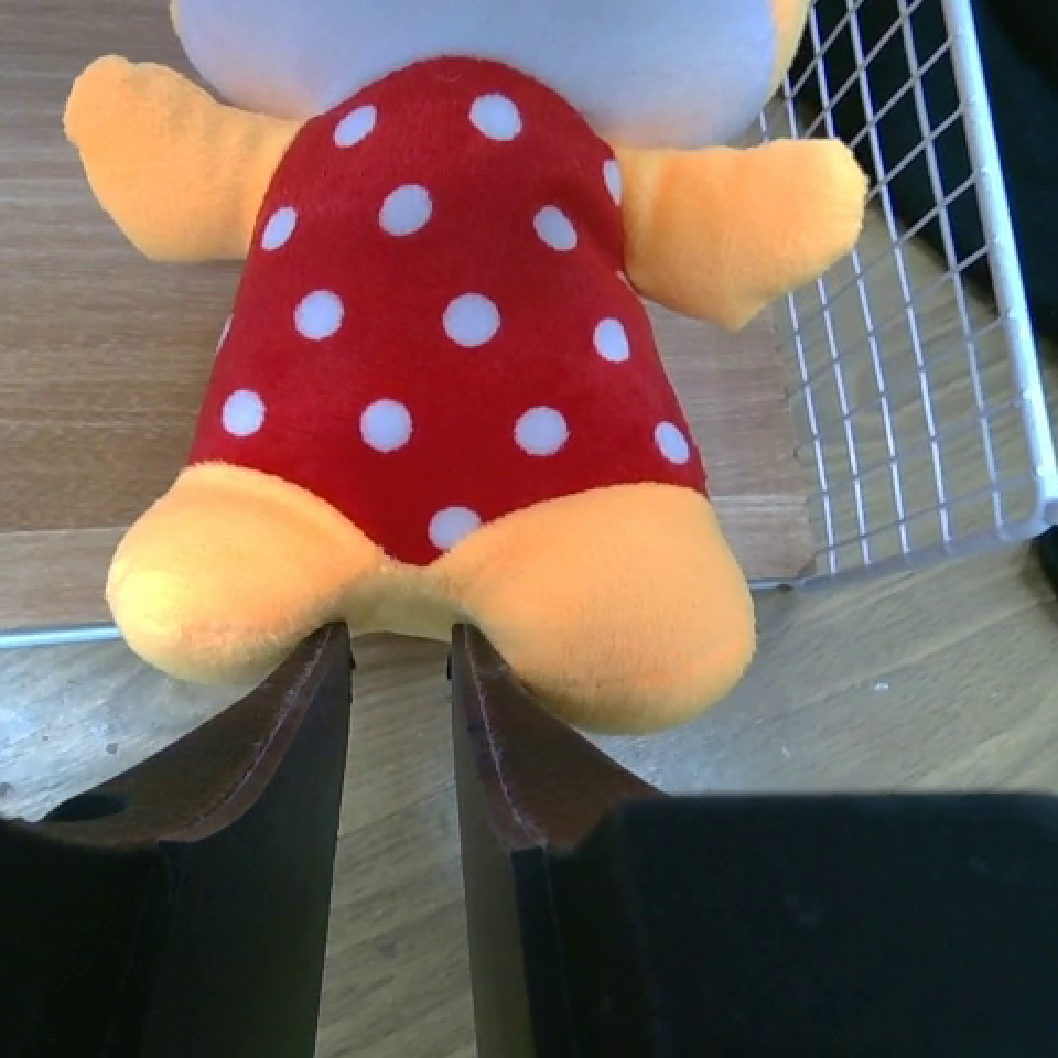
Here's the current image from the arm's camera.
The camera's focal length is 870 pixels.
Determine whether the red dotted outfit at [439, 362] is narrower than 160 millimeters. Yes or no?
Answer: yes
